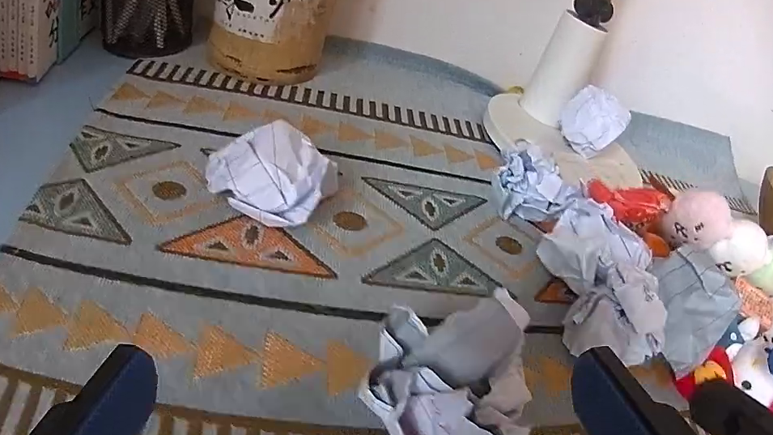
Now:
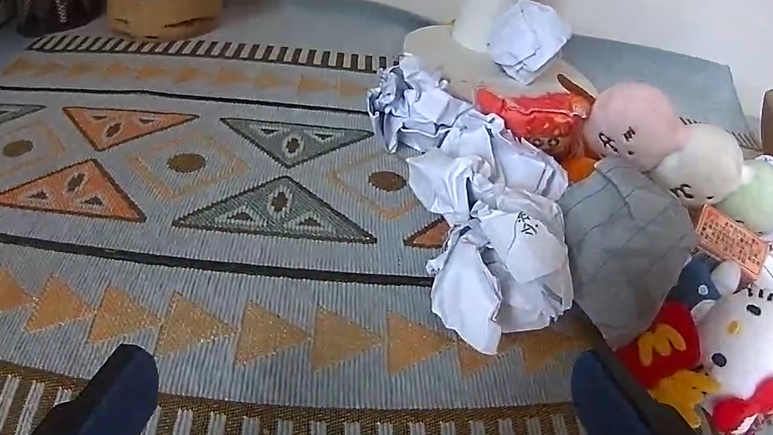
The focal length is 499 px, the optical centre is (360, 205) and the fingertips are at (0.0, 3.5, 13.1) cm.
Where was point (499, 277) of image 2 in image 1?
[627, 330]
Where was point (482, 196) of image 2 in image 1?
[608, 270]
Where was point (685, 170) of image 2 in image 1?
[730, 253]
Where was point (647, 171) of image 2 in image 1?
[705, 251]
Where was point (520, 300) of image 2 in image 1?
[636, 346]
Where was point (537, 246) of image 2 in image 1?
[652, 309]
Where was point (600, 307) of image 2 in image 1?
[674, 349]
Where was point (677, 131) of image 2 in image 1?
[729, 225]
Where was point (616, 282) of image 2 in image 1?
[686, 332]
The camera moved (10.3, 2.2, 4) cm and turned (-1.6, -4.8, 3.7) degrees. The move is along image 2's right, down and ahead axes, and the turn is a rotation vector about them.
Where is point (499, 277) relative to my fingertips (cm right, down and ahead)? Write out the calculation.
Same point in image 1: (627, 330)
Lens distortion: too large to triangulate
Estimated depth ≈ 16.6 cm
Right of the camera ≈ 4.8 cm
Down from the camera ≈ 2.5 cm
From the fingertips = (right, down, depth) − fingertips = (4.8, 2.5, 16.6) − (0.0, 3.5, 13.1) = (4.8, -1.0, 3.5) cm
Between the fingers? no
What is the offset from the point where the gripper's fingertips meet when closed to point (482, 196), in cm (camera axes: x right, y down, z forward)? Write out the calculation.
Same point in image 1: (608, 270)
Lens distortion: too large to triangulate
Estimated depth ≈ 18.5 cm
Right of the camera = (x − centre x) × depth / focal length = (482 − 360) × 18.5 / 499 = 4.5 cm
Down from the camera = (y − centre y) × depth / focal length = (196 − 205) × 18.5 / 499 = -0.3 cm
From the fingertips = (right, down, depth) − fingertips = (4.5, -0.3, 18.5) − (0.0, 3.5, 13.1) = (4.5, -3.8, 5.4) cm
Between the fingers? no
